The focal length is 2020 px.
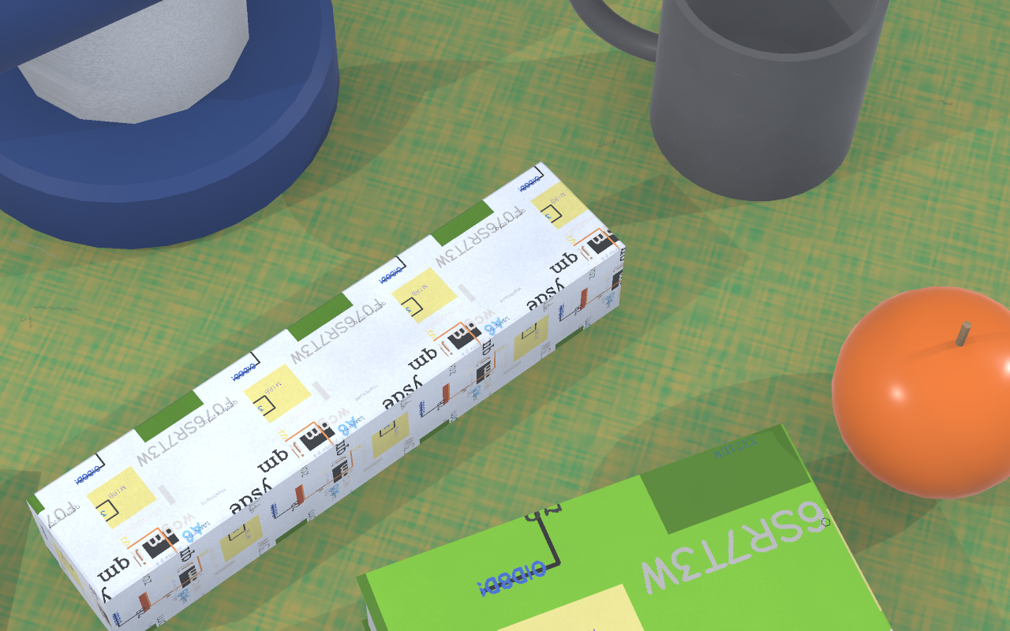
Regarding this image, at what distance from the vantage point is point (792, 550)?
1.892 ft

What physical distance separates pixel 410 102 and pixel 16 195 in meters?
0.138

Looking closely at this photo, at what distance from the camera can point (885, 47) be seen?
713 millimetres

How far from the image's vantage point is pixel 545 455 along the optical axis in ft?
2.063

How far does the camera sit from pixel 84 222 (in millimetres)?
650

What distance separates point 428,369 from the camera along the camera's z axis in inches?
23.68

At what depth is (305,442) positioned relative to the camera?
58.9 cm

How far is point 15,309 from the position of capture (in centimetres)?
65.4

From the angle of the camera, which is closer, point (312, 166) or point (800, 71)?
point (800, 71)

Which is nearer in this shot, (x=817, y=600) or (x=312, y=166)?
(x=817, y=600)

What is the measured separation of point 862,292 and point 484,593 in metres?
0.176

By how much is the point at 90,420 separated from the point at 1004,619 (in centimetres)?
28.7

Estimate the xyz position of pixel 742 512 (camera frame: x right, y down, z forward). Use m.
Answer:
(0.068, 0.057, 0.583)

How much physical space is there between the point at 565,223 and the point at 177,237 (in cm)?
13.0

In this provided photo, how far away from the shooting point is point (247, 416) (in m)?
0.593

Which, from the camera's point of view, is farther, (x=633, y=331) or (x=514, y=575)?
(x=633, y=331)

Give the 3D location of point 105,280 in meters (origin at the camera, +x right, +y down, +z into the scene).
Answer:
(-0.131, -0.011, 0.660)
